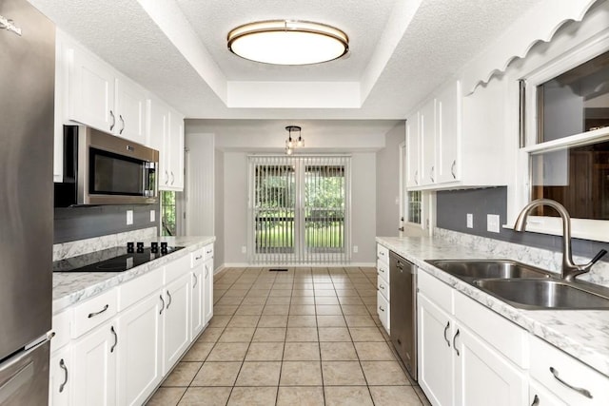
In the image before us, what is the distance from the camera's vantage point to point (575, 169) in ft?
5.78

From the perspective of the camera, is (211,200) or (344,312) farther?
(211,200)

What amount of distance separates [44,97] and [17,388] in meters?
0.82

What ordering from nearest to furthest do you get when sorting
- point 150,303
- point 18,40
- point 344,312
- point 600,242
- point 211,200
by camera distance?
point 18,40
point 600,242
point 150,303
point 344,312
point 211,200

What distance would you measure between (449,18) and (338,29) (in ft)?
2.59

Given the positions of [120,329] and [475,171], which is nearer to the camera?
[120,329]

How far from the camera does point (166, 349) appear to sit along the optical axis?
7.58 feet

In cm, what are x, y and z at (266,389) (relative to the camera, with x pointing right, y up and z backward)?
(-25, -126, -232)

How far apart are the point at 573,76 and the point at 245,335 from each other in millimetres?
3080

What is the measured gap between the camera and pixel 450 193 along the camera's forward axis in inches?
127

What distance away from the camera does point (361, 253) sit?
21.4ft

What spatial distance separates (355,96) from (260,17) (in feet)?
4.77

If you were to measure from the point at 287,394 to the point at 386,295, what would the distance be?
4.09 feet

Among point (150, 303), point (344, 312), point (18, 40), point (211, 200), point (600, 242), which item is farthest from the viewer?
point (211, 200)

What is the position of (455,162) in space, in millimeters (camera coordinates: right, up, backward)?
(1068, 290, -2430)

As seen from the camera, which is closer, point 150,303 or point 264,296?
point 150,303

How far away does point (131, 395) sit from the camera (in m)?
1.87

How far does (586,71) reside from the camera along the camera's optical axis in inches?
65.1

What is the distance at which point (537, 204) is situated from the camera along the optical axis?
160 cm

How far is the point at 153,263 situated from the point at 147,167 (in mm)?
842

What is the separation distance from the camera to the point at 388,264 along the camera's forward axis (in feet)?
9.81

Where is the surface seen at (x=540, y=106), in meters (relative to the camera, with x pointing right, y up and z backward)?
(1.38, 0.56, -2.01)

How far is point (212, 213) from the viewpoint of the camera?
559cm
